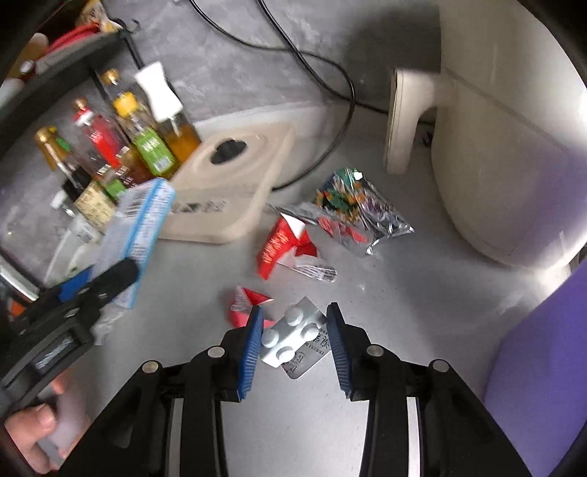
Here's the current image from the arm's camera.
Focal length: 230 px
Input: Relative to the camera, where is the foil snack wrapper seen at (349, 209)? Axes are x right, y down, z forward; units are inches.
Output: (1.7, -1.3, 6.5)
